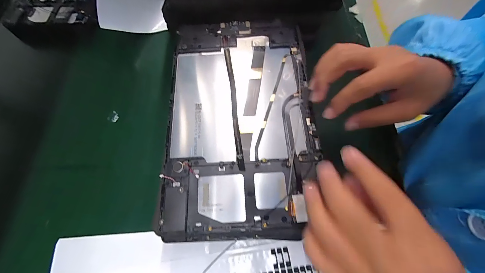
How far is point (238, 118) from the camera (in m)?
0.222
